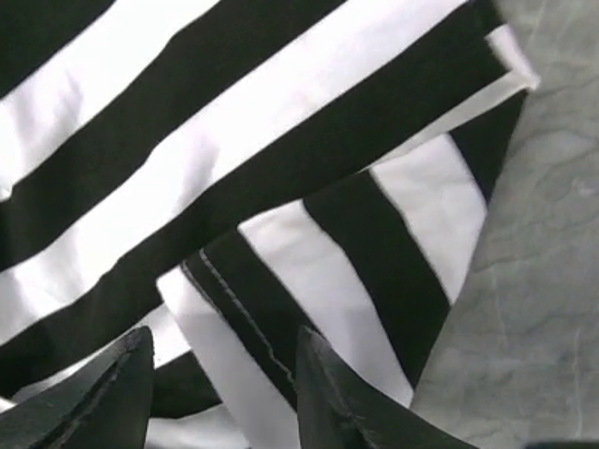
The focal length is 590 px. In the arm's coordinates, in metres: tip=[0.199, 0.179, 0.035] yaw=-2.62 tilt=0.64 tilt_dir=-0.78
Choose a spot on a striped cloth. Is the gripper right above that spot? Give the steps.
Striped cloth: pixel (45, 132)
Where the gripper would land: (237, 321)
Gap right in the picture ≈ -0.057 m
Gap up in the picture ≈ 0.051 m
Picture right, in the arm's axes = (cos(yaw), sin(yaw)) = (cos(-2.62), sin(-2.62)) = (-0.867, -0.498)
Picture up, in the arm's axes = (-sin(yaw), cos(yaw)) = (0.498, -0.867)
Move = gap right × picture right + gap up × picture up = -0.057 × (-0.867, -0.498) + 0.051 × (0.498, -0.867) = (0.075, -0.016) m
Target = tip + move = (0.199, 0.179) + (0.075, -0.016) = (0.274, 0.163) m
Length of the move = √(0.075² + (-0.016)²) = 0.077 m
Lined up (within 0.02 m)? 0.077 ≥ 0.02, so no
